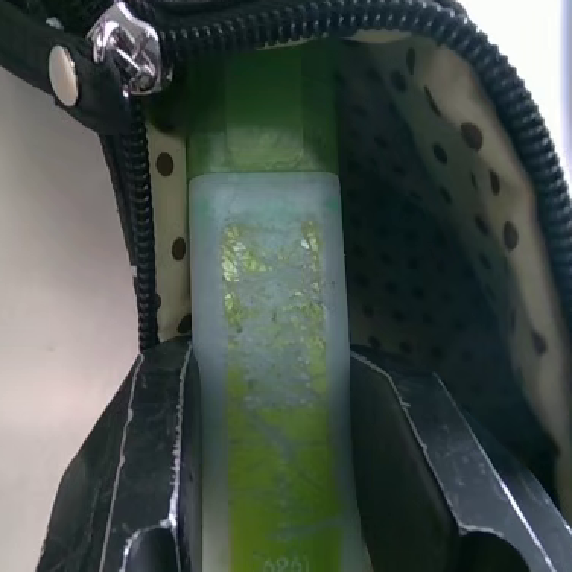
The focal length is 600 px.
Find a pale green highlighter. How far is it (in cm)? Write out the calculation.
Location: (280, 543)
Edge pixels: (195, 353), (348, 348)
Apparent size = √((348 − 195)² + (353 − 348)²) = 153 px
True size ≈ 2.2 cm
Distance = focal length × true size ÷ apparent size = 600 × 2.2 ÷ 153 = 8.6 cm
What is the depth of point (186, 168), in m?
0.091
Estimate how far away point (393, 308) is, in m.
0.100
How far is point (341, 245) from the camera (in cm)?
8.9
